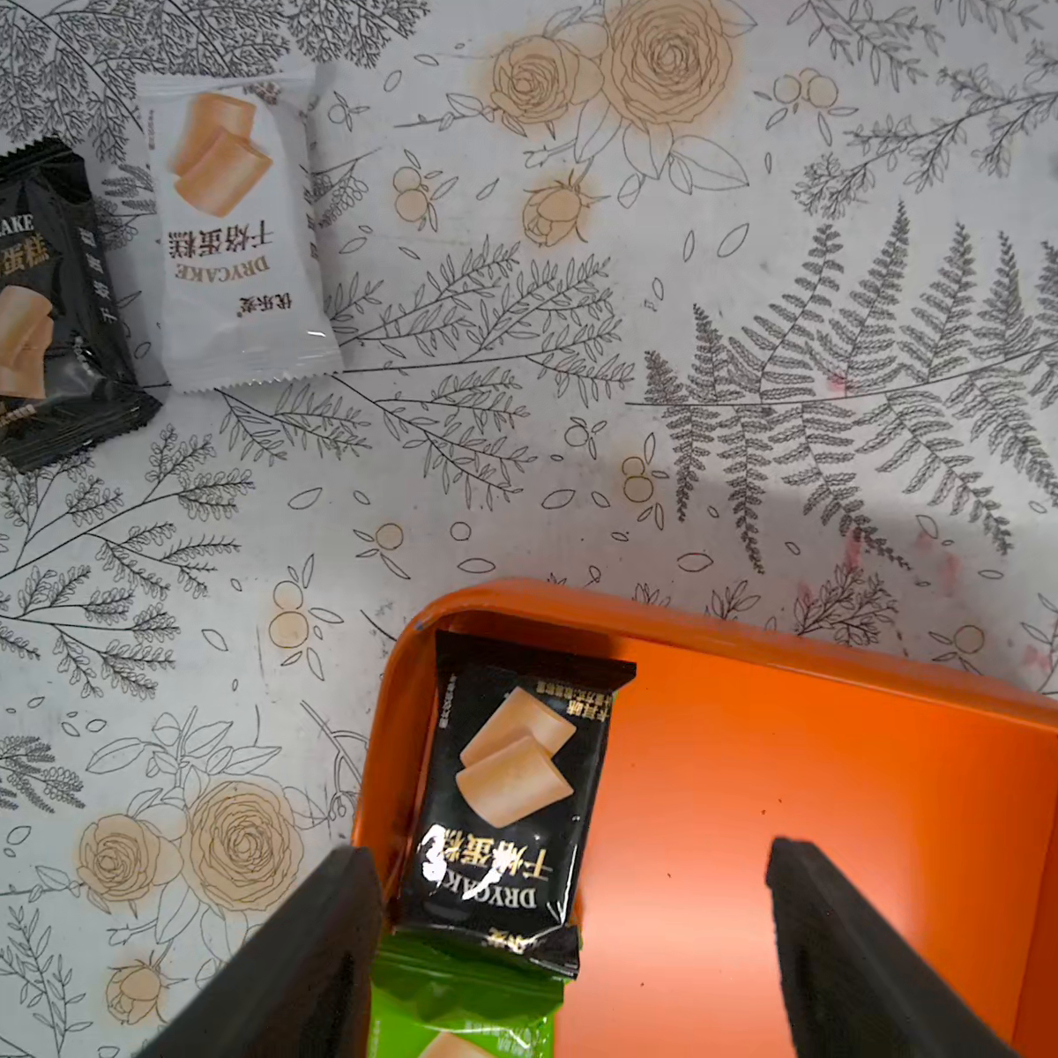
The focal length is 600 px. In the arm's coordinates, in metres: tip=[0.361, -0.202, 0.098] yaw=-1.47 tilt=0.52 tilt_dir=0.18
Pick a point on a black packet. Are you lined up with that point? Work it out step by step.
Black packet: at (37, 302)
Where the gripper would land: (573, 756)
Error right in the picture ≈ -0.159 m
Error up in the picture ≈ 0.118 m
Picture right, in the arm's axes = (cos(yaw), sin(yaw)) = (cos(-1.47), sin(-1.47)) = (0.101, -0.995)
Picture up, in the arm's axes = (-sin(yaw), cos(yaw)) = (0.995, 0.101)
Move = error right × picture right + error up × picture up = -0.159 × (0.101, -0.995) + 0.118 × (0.995, 0.101) = (0.101, 0.170) m
Goal = tip + move = (0.361, -0.202) + (0.101, 0.170) = (0.462, -0.032) m
Distance to move = √(0.101² + 0.170²) = 0.198 m
Lined up (within 0.02 m)? 0.198 ≥ 0.02, so no
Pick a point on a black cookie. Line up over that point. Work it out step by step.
Black cookie: at (511, 789)
Where the gripper would land: (573, 756)
Error right in the picture ≈ -0.016 m
Error up in the picture ≈ -0.008 m
Picture right, in the arm's axes = (cos(yaw), sin(yaw)) = (cos(-1.47), sin(-1.47)) = (0.101, -0.995)
Picture up, in the arm's axes = (-sin(yaw), cos(yaw)) = (0.995, 0.101)
Move = error right × picture right + error up × picture up = -0.016 × (0.101, -0.995) + (-0.008) × (0.995, 0.101) = (-0.010, 0.015) m
Goal = tip + move = (0.361, -0.202) + (-0.010, 0.015) = (0.351, -0.187) m
Distance to move = √((-0.010)² + 0.015²) = 0.018 m
Lined up before moving (within 0.02 m)? 0.018 < 0.02, so yes
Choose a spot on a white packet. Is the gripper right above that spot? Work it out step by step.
White packet: at (236, 230)
Where the gripper would land: (573, 756)
Error right in the picture ≈ -0.099 m
Error up in the picture ≈ 0.137 m
Picture right, in the arm's axes = (cos(yaw), sin(yaw)) = (cos(-1.47), sin(-1.47)) = (0.101, -0.995)
Picture up, in the arm's axes = (-sin(yaw), cos(yaw)) = (0.995, 0.101)
Move = error right × picture right + error up × picture up = -0.099 × (0.101, -0.995) + 0.137 × (0.995, 0.101) = (0.126, 0.112) m
Goal = tip + move = (0.361, -0.202) + (0.126, 0.112) = (0.487, -0.090) m
Distance to move = √(0.126² + 0.112²) = 0.169 m
Lined up (within 0.02 m)? 0.169 ≥ 0.02, so no
